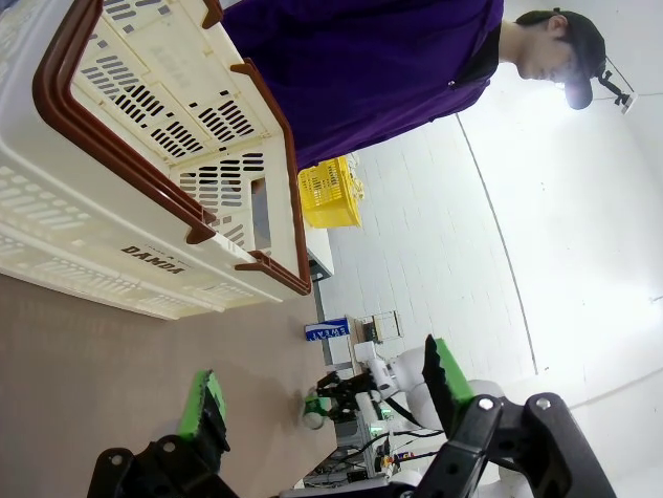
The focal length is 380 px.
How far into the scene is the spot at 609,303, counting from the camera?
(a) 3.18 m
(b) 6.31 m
a
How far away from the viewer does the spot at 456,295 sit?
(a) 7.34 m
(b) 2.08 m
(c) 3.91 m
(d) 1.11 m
c
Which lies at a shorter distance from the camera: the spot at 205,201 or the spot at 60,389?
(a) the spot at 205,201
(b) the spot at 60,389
b
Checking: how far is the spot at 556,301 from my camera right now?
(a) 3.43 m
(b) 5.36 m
a
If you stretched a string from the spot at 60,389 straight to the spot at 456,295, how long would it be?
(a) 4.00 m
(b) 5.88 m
a
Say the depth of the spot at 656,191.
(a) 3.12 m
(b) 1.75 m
a
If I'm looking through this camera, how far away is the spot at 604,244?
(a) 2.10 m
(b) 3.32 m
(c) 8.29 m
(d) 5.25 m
b
